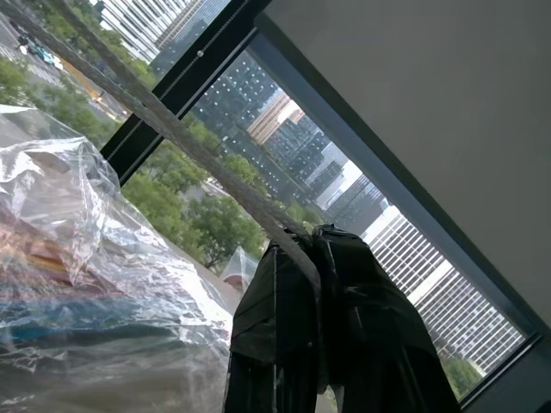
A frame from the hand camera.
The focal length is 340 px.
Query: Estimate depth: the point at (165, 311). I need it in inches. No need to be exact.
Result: about 10 inches
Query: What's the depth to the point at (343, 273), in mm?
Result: about 66 millimeters
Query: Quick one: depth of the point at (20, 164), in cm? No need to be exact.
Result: about 24 centimeters
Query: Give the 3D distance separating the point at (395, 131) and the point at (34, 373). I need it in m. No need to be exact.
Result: about 0.59 meters
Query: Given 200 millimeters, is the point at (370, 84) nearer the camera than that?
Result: no
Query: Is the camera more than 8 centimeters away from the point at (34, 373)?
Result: yes
